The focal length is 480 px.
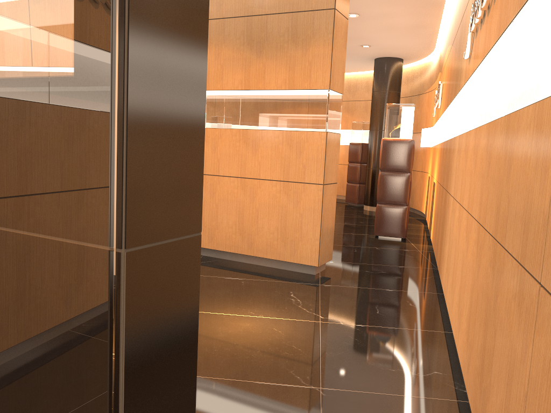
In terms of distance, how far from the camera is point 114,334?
57.9 inches

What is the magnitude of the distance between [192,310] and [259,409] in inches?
32.9

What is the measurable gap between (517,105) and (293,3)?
11.1 feet

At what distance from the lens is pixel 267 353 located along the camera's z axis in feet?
9.69

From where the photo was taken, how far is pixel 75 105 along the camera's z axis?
47.7 inches

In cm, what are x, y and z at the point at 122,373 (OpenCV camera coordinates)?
(-47, 52, 148)

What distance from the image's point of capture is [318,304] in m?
3.96

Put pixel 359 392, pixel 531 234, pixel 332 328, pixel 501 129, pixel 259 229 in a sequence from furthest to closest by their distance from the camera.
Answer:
1. pixel 259 229
2. pixel 332 328
3. pixel 359 392
4. pixel 501 129
5. pixel 531 234

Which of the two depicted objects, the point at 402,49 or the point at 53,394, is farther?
the point at 402,49

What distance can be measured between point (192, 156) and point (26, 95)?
26.9 inches

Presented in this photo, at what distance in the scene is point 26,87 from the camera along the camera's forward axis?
106 centimetres

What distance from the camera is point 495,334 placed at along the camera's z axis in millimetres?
1804

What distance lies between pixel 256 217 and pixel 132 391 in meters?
3.58

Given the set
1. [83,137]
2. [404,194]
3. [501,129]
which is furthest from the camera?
[404,194]

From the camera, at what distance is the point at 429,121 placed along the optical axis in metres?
9.82

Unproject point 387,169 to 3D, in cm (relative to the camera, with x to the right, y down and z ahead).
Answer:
(166, -55, 705)

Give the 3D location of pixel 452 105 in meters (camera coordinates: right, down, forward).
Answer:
(1.83, -1.04, 4.92)

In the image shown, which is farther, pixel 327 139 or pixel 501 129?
pixel 327 139

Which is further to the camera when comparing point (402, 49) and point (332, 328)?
point (402, 49)

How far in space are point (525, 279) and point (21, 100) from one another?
145 cm

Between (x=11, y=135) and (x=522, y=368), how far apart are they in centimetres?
148

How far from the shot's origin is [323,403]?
2406mm

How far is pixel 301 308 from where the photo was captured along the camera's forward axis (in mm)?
3813
